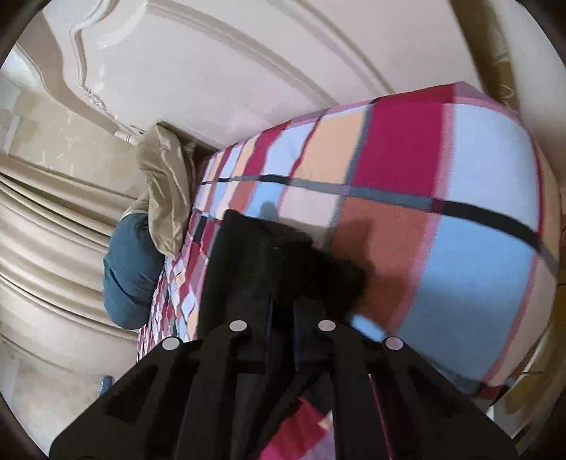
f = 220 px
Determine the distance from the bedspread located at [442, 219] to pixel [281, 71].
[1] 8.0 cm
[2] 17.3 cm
[2] 17.3 cm

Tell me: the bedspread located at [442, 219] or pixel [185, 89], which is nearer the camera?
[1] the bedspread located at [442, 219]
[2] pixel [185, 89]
[1] the bedspread located at [442, 219]

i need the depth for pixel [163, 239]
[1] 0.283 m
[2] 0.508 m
[2] 0.508 m

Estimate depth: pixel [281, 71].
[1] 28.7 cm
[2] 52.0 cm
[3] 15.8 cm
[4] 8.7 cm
[3] 15.8 cm

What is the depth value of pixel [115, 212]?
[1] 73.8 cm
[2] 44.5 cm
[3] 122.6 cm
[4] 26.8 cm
[3] 122.6 cm

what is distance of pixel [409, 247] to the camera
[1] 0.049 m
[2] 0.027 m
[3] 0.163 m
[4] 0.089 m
[4] 0.089 m

